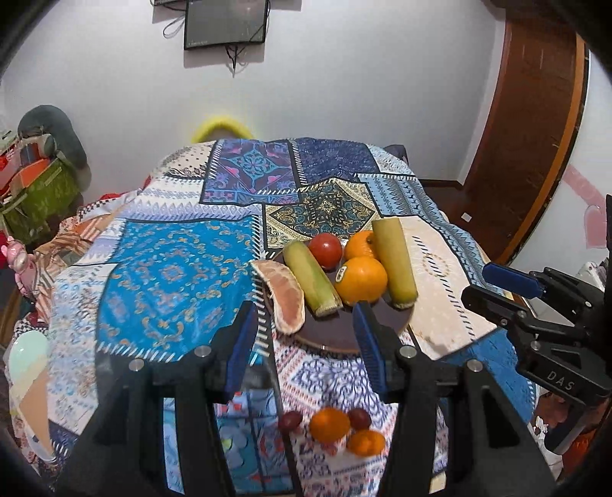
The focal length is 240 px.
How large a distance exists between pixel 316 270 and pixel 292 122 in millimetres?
1188

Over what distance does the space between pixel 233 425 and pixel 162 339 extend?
124mm

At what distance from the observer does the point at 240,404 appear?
18.4cm

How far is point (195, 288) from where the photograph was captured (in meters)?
0.270

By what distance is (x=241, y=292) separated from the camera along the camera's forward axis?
0.274 m

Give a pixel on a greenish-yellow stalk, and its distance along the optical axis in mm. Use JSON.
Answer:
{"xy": [312, 283], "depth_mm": 262}

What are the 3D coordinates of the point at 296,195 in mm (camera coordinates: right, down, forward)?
(-21, -103, 470)

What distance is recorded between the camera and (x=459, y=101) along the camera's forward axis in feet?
4.257

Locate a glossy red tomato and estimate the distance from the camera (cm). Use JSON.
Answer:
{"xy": [325, 250], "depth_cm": 30.7}

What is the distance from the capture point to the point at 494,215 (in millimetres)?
1514

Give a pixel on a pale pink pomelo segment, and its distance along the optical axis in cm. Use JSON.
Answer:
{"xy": [285, 294], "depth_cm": 24.6}

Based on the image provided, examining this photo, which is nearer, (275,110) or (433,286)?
(433,286)

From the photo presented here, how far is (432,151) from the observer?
1.605 meters

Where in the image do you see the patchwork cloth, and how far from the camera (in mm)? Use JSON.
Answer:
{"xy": [172, 275], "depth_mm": 276}

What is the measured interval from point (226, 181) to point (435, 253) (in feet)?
1.384

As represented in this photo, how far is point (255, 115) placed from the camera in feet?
3.653

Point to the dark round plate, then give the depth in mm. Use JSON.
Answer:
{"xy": [344, 337], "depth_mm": 243}

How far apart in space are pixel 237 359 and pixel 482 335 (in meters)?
0.348

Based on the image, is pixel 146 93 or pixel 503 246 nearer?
pixel 146 93

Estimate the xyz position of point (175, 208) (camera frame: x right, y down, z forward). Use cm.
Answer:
(-24.4, -7.1, 38.5)

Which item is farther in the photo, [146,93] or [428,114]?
[428,114]

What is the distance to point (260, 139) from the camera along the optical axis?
1.222 metres
